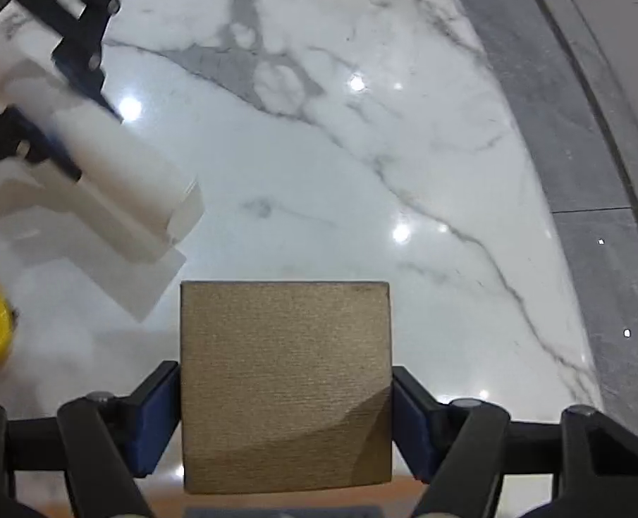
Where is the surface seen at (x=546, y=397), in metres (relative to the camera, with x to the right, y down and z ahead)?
(0.165, 0.100, 0.351)

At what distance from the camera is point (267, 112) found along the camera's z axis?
36.2cm

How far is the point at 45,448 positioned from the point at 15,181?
0.280 m

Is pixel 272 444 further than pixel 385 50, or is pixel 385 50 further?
pixel 385 50

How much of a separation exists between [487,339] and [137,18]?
0.355 metres

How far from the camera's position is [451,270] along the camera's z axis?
364 millimetres

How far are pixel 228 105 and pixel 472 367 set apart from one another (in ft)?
0.814

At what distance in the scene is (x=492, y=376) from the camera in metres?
0.349

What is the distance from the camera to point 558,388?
14.02 inches

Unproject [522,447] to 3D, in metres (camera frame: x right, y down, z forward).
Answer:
(0.038, 0.035, 0.090)

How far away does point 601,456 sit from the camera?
77 mm

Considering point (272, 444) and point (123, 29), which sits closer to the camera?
point (272, 444)

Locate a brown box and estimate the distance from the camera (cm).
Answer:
(286, 381), 12.3 cm

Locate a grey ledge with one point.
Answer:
(610,57)

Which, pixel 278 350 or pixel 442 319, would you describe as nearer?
pixel 278 350

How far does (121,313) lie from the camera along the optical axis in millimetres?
294

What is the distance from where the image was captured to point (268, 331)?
124mm

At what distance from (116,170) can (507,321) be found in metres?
0.280

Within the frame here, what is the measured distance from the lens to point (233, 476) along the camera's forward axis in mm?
118
